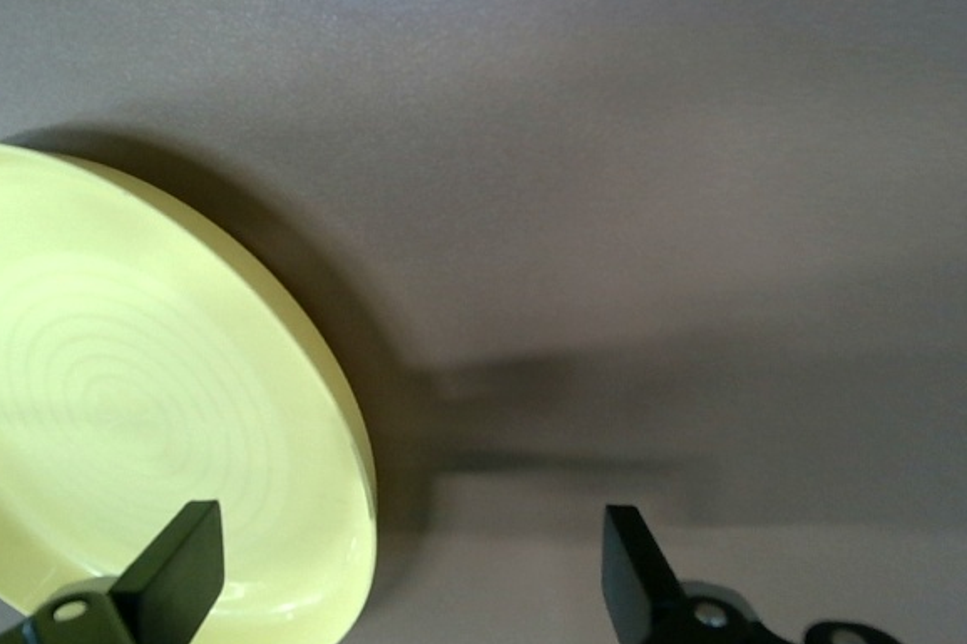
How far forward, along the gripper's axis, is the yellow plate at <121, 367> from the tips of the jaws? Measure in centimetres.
approximately 2.9 cm
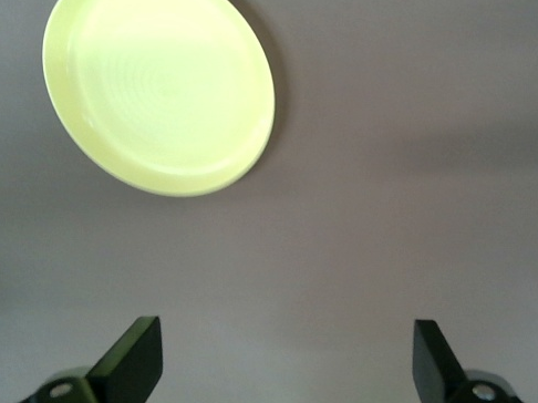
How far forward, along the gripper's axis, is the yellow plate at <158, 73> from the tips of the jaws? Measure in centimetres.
approximately 19.6 cm
